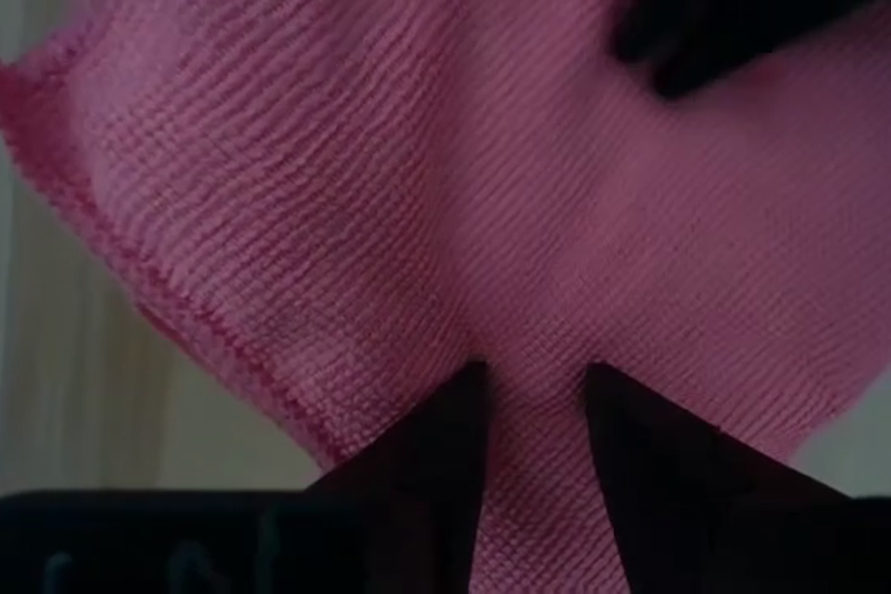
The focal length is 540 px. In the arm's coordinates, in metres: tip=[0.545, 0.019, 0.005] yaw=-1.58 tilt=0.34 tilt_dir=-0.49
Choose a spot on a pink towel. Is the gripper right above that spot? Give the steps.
Pink towel: at (537, 471)
Spot straight below the gripper: (548, 395)
Error right in the picture ≈ -0.003 m
Error up in the picture ≈ -0.015 m
Picture right, in the arm's axes = (cos(yaw), sin(yaw)) = (cos(-1.58), sin(-1.58)) = (-0.009, -1.000)
Picture up, in the arm's axes = (-sin(yaw), cos(yaw)) = (1.000, -0.009)
Move = error right × picture right + error up × picture up = -0.003 × (-0.009, -1.000) + (-0.015) × (1.000, -0.009) = (-0.015, 0.003) m
New position = tip + move = (0.545, 0.019) + (-0.015, 0.003) = (0.530, 0.022) m
Length of the move = √((-0.015)² + 0.003²) = 0.015 m
Lined up (within 0.02 m)? 0.015 < 0.02, so yes
